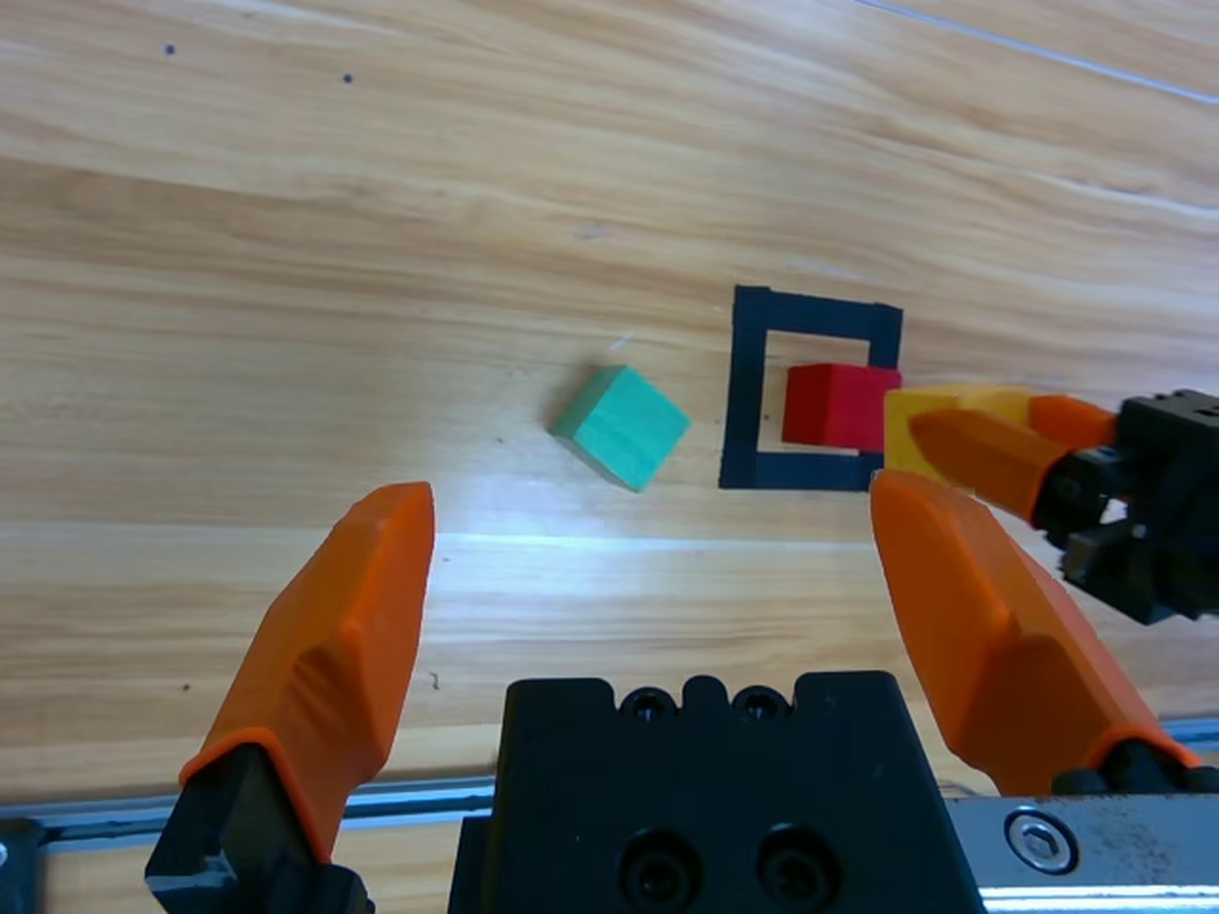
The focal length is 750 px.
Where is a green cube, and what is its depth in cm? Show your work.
Location: (621, 425)
Endpoints: (591, 465), (651, 384)
Apparent size = √((651 - 591)² + (465 - 384)²) = 101 px
Physical size ≈ 4.4 cm
Distance from the camera = focal length × physical size / apparent size = 750 × 4.4 / 101 = 32.7 cm
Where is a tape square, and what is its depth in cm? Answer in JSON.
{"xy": [749, 393], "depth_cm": 38.5}
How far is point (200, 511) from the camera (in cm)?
31.2
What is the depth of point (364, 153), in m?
0.32
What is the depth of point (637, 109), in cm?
35.5
